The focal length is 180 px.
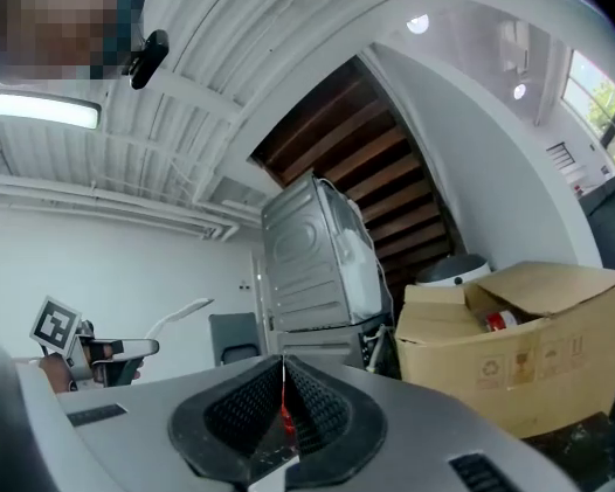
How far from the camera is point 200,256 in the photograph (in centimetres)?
209.7

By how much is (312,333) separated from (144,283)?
1.908 m

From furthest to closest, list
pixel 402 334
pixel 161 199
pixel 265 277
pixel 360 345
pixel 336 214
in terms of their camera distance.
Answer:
pixel 265 277
pixel 161 199
pixel 336 214
pixel 360 345
pixel 402 334

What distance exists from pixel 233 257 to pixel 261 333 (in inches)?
46.95

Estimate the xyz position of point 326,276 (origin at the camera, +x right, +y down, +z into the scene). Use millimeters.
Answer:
(89, 138, 797)

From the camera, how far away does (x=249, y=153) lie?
1469mm

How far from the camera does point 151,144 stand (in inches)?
42.04

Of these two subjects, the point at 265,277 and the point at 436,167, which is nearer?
the point at 436,167

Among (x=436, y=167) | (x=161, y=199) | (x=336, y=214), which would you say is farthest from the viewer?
(x=161, y=199)

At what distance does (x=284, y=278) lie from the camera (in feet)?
3.148

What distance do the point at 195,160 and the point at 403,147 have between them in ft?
6.092

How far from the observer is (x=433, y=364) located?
0.267 m

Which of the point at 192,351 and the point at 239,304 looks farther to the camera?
the point at 239,304

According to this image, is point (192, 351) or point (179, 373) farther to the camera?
point (192, 351)

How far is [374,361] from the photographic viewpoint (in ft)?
1.973

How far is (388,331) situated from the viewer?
834 mm

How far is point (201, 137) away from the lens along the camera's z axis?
1.373 metres

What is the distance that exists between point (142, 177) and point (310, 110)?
186.6 centimetres

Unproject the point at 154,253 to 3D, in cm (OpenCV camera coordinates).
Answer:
(-179.1, 4.1, 165.4)

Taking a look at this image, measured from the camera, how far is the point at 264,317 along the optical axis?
2.409 metres

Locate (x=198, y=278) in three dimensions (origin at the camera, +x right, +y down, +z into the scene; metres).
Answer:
(-1.372, 0.393, 1.947)

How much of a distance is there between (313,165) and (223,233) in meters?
1.534

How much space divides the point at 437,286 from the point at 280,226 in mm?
885
